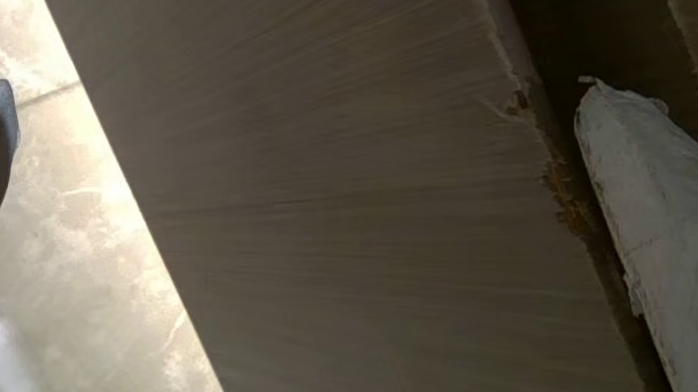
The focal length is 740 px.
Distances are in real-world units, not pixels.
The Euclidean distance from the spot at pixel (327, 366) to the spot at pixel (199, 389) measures 34.9 cm.
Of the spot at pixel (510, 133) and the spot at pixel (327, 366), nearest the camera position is the spot at pixel (510, 133).
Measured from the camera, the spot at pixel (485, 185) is 17.1 cm away.
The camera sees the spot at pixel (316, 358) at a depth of 27.7 cm.
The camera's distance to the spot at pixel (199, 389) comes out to 58.9 cm.
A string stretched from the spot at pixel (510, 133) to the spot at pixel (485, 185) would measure 1.7 cm.
